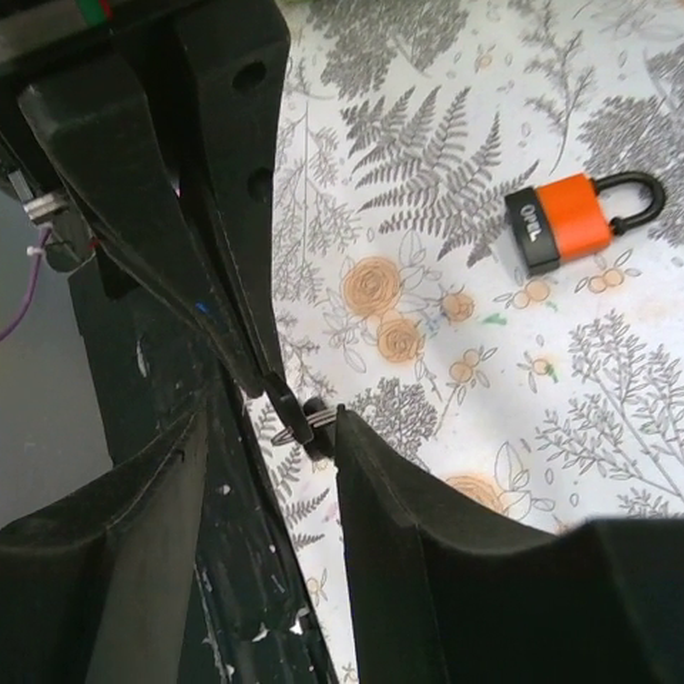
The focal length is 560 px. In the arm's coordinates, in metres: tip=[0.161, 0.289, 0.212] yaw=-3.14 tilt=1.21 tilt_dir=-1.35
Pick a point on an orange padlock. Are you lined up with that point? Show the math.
Orange padlock: at (557, 221)
Where the gripper would land if lowered straight down: (304, 429)
Offset right in the picture ≈ 0.071 m
Offset up in the picture ≈ 0.121 m
Picture right, in the arm's axes = (cos(yaw), sin(yaw)) = (cos(-3.14), sin(-3.14)) = (-1.000, -0.002)
Picture up, in the arm's axes = (-sin(yaw), cos(yaw)) = (0.002, -1.000)
Move = offset right · picture right + offset up · picture up = 0.071 · (-1.000, -0.002) + 0.121 · (0.002, -1.000) = (-0.071, -0.121) m
New position = tip + move = (0.161, 0.289) + (-0.071, -0.121) = (0.090, 0.168) m
Length of the move = √((-0.071)² + (-0.121)²) = 0.140 m
Lined up (within 0.02 m)? 0.140 ≥ 0.02, so no
